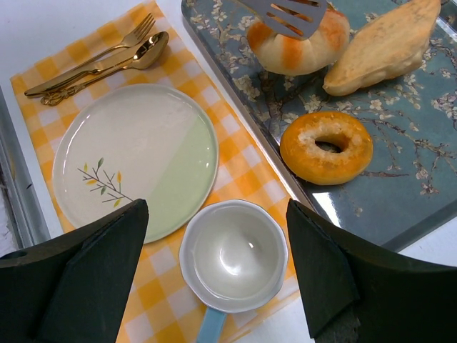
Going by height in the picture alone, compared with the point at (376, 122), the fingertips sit lower.
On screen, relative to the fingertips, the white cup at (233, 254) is lower.
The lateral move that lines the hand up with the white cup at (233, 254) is 1.1cm to the right.
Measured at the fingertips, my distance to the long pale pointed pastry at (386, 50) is 28.8cm.
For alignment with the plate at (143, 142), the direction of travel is left.
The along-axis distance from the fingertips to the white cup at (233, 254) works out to 1.9cm.
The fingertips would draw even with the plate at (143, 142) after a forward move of 17.4cm.
